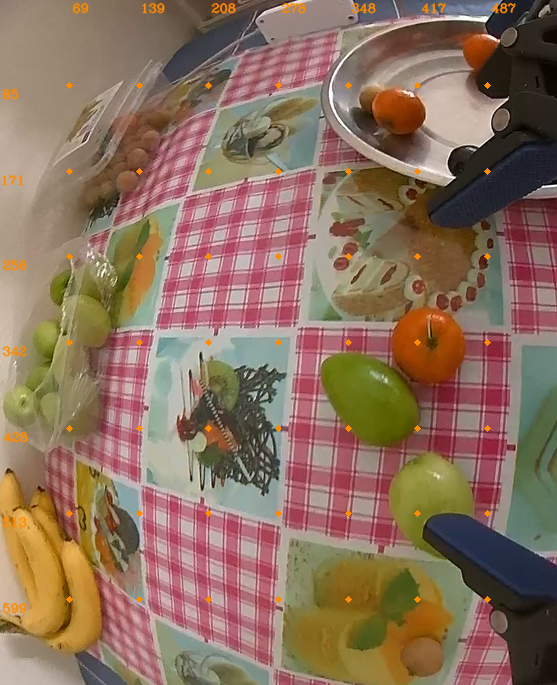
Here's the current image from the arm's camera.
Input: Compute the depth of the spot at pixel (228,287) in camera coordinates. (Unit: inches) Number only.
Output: 9.5
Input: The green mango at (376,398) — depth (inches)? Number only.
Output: 5.9
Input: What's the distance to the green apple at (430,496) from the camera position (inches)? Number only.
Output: 5.0
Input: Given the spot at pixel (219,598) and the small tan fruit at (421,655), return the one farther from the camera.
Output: spot at pixel (219,598)
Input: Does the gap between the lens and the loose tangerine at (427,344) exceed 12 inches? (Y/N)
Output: N
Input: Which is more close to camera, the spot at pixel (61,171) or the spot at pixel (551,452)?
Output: spot at pixel (551,452)
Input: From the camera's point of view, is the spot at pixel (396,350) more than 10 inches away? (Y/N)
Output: N
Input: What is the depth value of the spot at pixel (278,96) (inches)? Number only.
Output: 10.8
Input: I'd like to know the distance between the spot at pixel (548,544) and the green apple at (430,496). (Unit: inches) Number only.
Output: 3.3
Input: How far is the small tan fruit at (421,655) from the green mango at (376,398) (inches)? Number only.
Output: 5.9
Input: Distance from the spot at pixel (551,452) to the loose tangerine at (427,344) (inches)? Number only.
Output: 3.6
